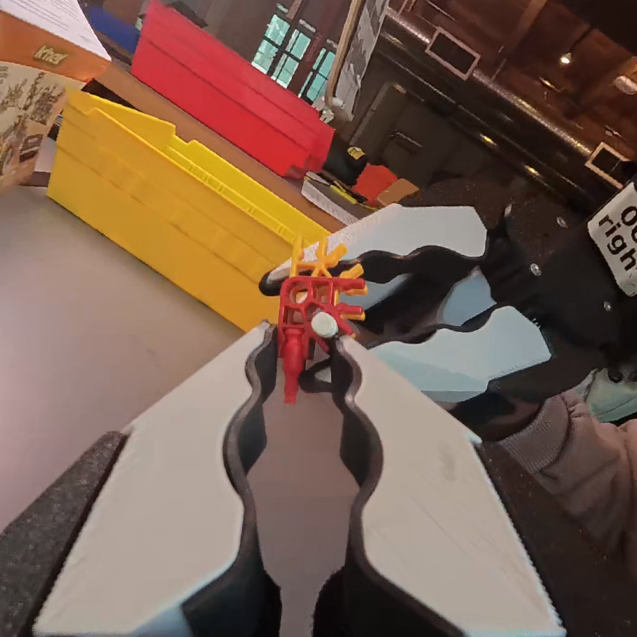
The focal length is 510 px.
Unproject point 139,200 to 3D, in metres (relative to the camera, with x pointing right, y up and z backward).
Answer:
(-0.170, 0.103, -0.505)

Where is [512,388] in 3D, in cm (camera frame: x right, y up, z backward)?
(6.8, -2.7, -18.0)

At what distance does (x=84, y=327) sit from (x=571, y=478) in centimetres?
36.3

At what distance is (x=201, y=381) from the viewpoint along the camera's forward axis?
10.9 centimetres

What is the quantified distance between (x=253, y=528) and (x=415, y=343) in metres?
0.103

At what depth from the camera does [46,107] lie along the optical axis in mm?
497

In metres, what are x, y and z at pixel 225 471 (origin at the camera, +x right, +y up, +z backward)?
(-0.016, -0.027, -0.084)

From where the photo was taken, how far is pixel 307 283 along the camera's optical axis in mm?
148

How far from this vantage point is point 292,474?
1.125 ft

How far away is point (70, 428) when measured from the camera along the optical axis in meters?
0.265

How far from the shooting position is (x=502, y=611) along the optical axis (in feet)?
0.202

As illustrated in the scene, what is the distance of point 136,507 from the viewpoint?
0.077 metres

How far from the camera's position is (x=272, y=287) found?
0.163m

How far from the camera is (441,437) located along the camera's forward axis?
94 mm
